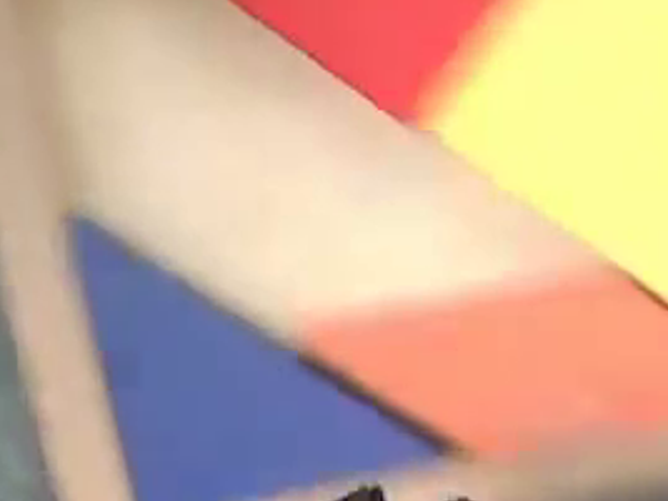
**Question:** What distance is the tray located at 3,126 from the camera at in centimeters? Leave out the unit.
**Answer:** 16.6

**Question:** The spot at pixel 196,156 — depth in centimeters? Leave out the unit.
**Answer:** 16.9

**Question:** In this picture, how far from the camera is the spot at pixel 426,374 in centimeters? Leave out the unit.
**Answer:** 17.0

